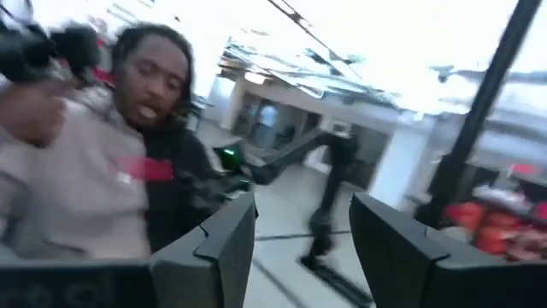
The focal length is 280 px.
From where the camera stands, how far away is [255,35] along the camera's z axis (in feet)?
14.530

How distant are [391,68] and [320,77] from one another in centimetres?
112.6

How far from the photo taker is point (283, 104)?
4980mm

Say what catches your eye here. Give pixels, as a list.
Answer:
- person (111, 162)

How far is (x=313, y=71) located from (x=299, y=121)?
0.891m

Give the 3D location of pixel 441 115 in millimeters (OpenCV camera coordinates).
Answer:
(2470, -599, 4112)

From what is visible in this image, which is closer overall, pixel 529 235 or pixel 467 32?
pixel 529 235

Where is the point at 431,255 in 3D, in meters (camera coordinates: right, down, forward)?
(0.034, 0.022, 0.060)

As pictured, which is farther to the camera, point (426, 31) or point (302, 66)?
point (302, 66)

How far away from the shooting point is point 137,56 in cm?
52.3

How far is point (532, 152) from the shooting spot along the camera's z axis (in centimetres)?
296.2

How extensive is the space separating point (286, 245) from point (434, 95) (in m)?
3.173

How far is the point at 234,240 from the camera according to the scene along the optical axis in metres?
0.073

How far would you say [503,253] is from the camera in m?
1.861

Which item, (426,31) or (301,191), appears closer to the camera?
(426,31)

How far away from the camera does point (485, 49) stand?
3.718 m

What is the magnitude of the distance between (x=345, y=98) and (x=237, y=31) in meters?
2.109

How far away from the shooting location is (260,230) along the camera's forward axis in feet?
10.203
